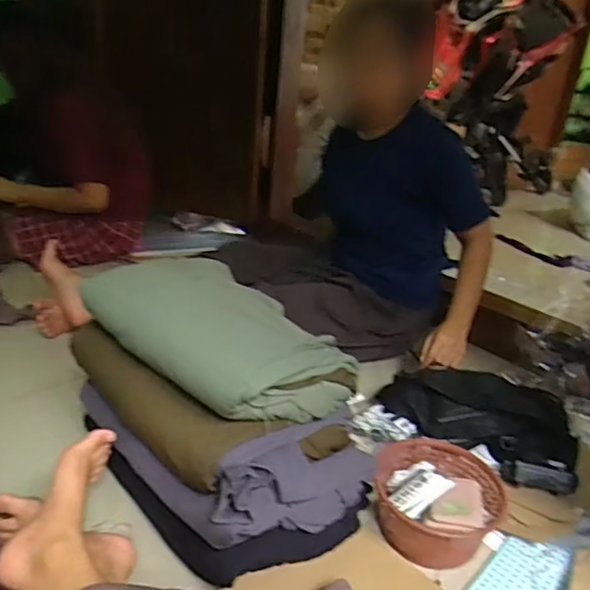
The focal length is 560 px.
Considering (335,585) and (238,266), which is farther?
(238,266)

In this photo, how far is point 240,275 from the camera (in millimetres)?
1268

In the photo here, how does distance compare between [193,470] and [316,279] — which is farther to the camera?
[316,279]

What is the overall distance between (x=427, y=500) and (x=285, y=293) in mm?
588

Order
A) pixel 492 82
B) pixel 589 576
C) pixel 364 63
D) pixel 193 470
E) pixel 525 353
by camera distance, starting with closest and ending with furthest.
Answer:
pixel 193 470, pixel 589 576, pixel 364 63, pixel 525 353, pixel 492 82

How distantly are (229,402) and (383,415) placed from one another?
459mm

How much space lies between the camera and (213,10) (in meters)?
1.54

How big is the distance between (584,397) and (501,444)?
0.28 metres

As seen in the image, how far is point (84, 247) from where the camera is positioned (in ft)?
5.16

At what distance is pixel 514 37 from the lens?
7.135ft

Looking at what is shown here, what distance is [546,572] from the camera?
75.8 centimetres

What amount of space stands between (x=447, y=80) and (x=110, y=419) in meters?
1.62

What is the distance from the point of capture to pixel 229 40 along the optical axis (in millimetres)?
1580

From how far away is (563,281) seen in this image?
1450 millimetres

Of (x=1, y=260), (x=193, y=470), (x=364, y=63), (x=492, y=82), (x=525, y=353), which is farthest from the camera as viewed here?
(x=492, y=82)

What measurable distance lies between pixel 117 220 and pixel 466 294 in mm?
1056

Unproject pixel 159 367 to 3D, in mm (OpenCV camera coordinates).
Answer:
(-180, 97, 748)

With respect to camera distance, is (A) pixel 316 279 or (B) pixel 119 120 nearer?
(A) pixel 316 279

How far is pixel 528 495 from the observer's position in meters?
0.89

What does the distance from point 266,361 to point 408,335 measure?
61.7cm

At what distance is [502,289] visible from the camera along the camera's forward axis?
1565 mm

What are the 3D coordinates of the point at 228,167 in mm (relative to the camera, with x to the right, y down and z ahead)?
(-212, -406, 1784)

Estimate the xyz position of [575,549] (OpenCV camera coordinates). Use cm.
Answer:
(39.4, 35.7, 78.7)
